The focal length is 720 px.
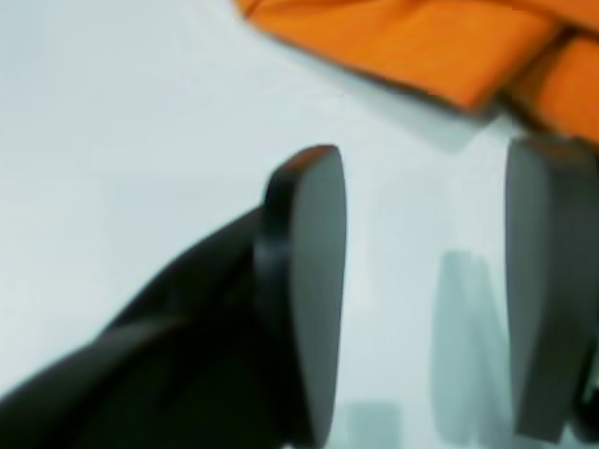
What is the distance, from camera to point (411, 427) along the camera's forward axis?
6.82 inches

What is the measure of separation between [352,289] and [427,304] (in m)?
0.019

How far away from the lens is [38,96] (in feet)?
0.647

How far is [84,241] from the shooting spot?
19.0 cm

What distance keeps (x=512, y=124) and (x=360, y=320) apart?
65 mm

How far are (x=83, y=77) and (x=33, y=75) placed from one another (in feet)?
0.040

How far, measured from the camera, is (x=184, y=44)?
19.6cm

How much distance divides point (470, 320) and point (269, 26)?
0.300ft

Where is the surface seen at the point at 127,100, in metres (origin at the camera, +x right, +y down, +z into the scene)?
(-0.042, -0.031, 0.195)

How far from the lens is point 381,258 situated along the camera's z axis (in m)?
0.181

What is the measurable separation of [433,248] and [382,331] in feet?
0.081

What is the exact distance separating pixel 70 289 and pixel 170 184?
1.36 inches

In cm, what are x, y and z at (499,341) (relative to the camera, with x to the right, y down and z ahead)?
(5.0, 3.0, 17.4)

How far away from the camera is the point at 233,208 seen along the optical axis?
187 millimetres

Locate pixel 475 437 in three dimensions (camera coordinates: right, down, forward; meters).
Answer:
(0.044, 0.053, 0.171)

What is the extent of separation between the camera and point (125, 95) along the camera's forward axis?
19.5cm

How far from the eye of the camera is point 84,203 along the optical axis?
0.191 meters

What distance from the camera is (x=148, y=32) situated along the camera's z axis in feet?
0.648
